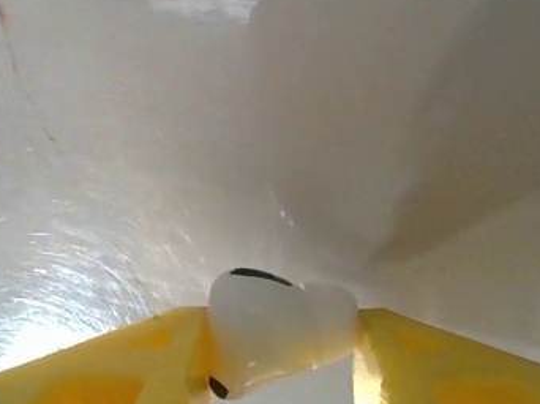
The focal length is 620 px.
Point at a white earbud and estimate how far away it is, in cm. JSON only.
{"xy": [273, 329], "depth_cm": 8.4}
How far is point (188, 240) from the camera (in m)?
0.106
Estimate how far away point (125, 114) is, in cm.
9.2
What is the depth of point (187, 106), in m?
0.086
